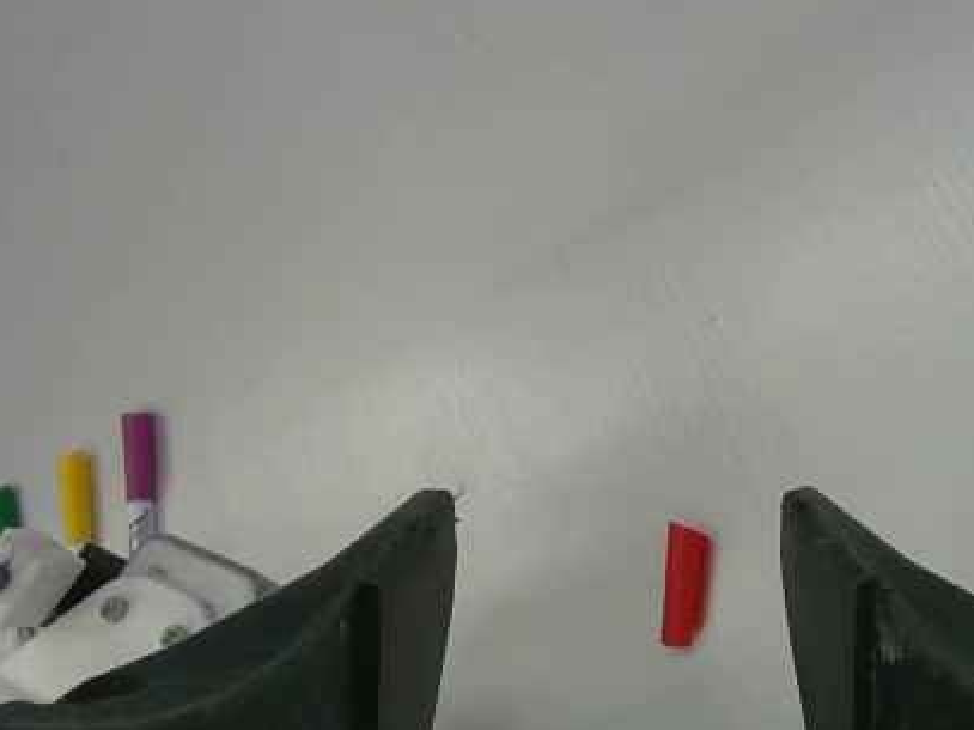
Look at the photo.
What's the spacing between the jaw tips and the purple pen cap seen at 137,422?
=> 34.3cm.
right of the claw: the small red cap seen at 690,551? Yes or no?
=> Yes.
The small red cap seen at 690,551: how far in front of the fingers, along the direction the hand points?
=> 8.2cm.
